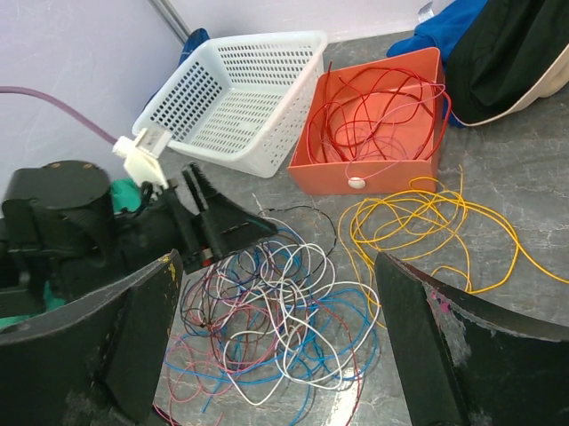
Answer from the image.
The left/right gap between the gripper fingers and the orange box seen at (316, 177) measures 5.0 centimeters to the right.
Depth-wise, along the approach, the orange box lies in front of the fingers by 26.1 centimeters.
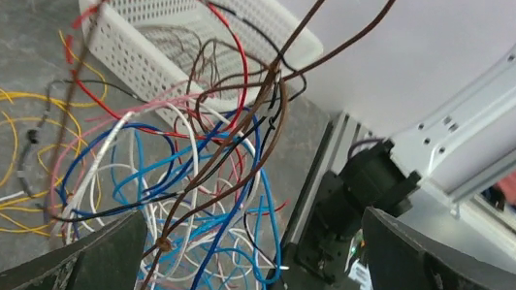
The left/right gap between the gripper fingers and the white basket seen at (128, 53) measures 15.0 centimeters to the left.
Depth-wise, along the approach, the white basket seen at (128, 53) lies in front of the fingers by 31.1 centimeters.
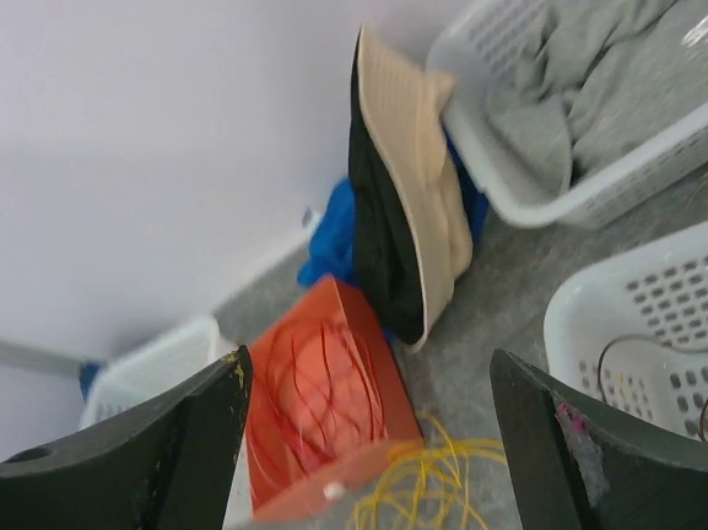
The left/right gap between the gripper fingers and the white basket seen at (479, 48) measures 10.7 centimeters to the right.
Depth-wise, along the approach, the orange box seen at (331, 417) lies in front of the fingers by 16.1 centimeters.
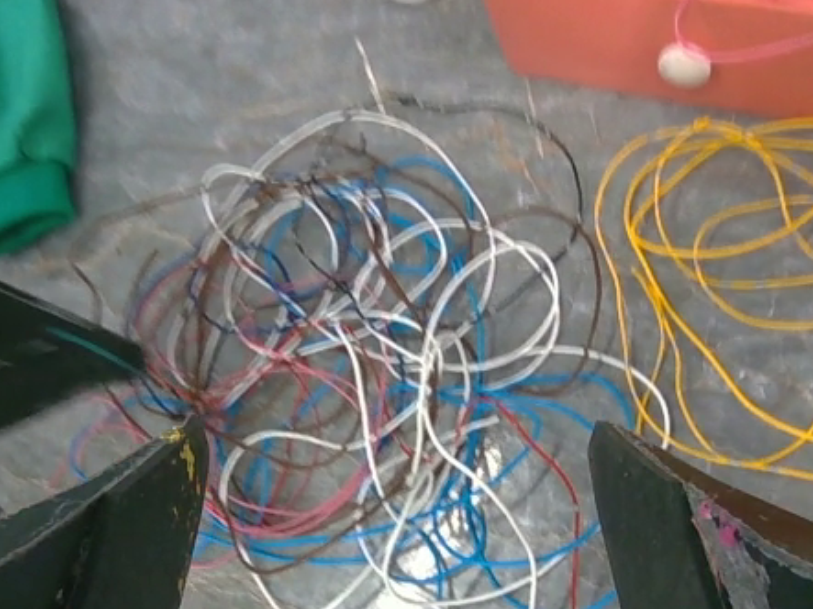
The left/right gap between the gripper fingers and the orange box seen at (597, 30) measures 8.5 centimeters to the right.
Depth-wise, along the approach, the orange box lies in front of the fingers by 21.9 centimeters.
